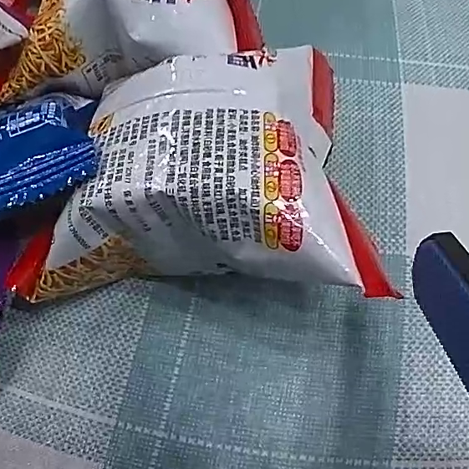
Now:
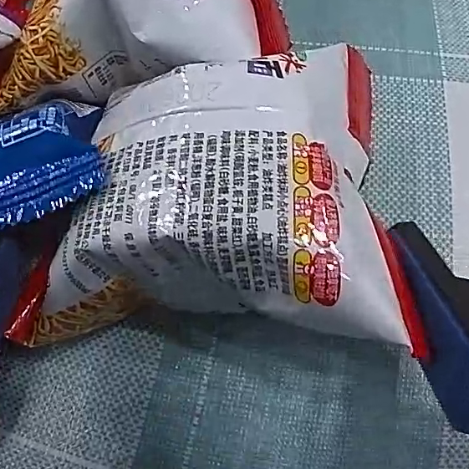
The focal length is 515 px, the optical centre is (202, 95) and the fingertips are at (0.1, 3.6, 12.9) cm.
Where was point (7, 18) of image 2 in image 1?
[16, 20]
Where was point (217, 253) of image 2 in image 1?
[201, 206]
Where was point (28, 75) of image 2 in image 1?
[34, 68]
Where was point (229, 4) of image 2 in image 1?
[211, 11]
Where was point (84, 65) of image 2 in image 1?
[83, 62]
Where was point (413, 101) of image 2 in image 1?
[372, 100]
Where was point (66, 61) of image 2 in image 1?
[68, 57]
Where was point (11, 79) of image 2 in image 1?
[18, 71]
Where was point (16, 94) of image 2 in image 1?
[23, 85]
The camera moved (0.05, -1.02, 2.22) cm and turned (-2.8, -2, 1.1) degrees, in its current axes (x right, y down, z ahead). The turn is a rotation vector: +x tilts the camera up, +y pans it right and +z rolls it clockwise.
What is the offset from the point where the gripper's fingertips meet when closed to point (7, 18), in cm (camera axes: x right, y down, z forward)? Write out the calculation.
Same point in image 1: (16, 20)
Lens distortion: significant, but it mostly cancels in the depth
Corrected for the turn = (16, 20) rotated by (2.8, 2, -1.1) degrees = (33, -1)
Disparity in x = 33 - 7 = 26 px
Pixels from centre = 33 - 202 = -169 px
Depth = (focal length × move right - pixels from centre × move ahead) / disparity = (515 × 0.05 - (-169) × 2.22) / 26 = (25.75 - (-375.18)) / 26 = 400.93 / 26 = 15.4 cm
Right of the camera ≈ -6.2 cm
Down from the camera ≈ -2.4 cm
Offset = (right, down, depth) - fingertips = (-6.2, -2.4, 15.4) - (0.1, 3.6, 12.9) = (-6.3, -6.0, 2.5) cm
Between the fingers? no
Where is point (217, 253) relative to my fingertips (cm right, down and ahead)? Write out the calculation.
Same point in image 1: (201, 206)
Lens distortion: small
Corrected for the turn = (201, 206) rotated by (2.8, 2, -1.1) degrees = (221, 180)
Disparity in y = 180 - 253 = -73 px
Pixels from centre = 180 - 95 = 85 px
Depth = (focal length × move down - pixels from centre × move ahead) / disparity = (515 × (-1.02) - 85 × 2.22) / (-73) = (-525.3 - 188.7) / (-73) = -714 / (-73) = 9.8 cm
Right of the camera = (x - centre x) × depth / focal length = (217 - 202) × 9.8 / 515 = 0.3 cm
Down from the camera = (y - centre y) × depth / focal length = (253 - 95) × 9.8 / 515 = 3.0 cm
Offset = (right, down, depth) - fingertips = (0.3, 3.0, 9.8) - (0.1, 3.6, 12.9) = (0.2, -0.6, -3.1) cm
Between the fingers? maybe
